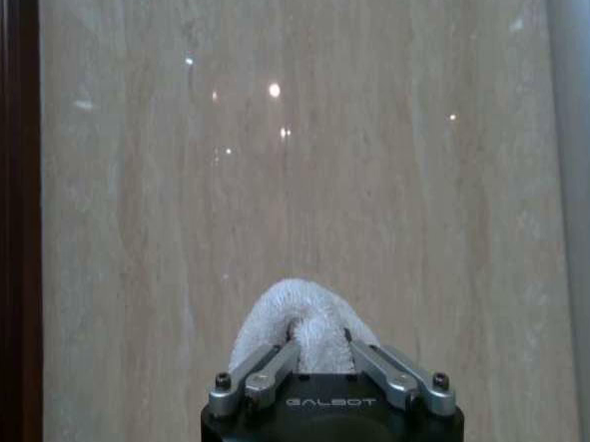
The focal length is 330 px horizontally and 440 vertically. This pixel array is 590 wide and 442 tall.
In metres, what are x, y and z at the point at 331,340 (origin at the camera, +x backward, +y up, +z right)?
(-0.160, -0.045, 0.019)

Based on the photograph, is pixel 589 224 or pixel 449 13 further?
pixel 449 13

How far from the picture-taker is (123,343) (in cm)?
29.7

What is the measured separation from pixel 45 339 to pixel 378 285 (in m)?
0.307

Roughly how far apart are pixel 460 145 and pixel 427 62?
65 millimetres

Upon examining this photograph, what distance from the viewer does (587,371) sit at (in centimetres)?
25.9

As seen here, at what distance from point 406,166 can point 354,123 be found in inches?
2.19

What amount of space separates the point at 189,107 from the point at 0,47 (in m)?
0.174

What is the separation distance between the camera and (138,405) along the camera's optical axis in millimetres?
292

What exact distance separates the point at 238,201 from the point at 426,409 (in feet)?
0.719

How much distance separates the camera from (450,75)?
0.296 meters

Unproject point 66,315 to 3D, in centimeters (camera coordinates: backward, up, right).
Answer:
(-30.3, -6.5, -21.0)

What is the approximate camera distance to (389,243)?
29.0cm

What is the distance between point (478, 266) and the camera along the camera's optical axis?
0.284m

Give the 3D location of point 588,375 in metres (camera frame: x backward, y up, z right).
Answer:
(-0.259, -0.096, 0.243)

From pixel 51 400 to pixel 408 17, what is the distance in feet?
1.381

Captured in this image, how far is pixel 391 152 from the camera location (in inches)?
11.64

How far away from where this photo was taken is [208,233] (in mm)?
301

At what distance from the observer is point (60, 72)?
324 mm
